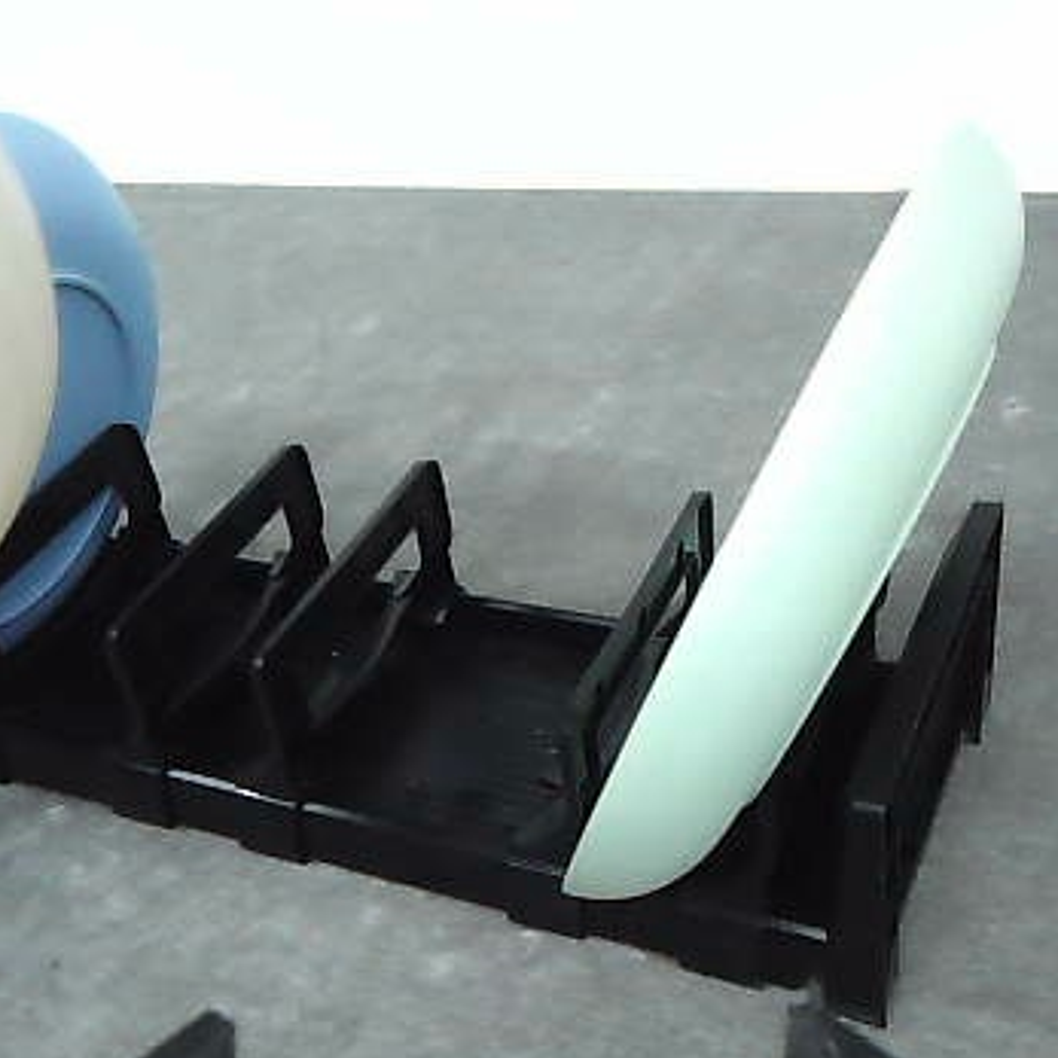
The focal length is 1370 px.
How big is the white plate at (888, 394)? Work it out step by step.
Actual size ~ 16.6 cm
Opposite edges: (633, 894), (1006, 166)
Size in the image = sqrt((1006 - 633)**2 + (894 - 166)**2) = 818 px
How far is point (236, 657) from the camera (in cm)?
46.2
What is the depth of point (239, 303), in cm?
72.8
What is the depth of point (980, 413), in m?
0.540
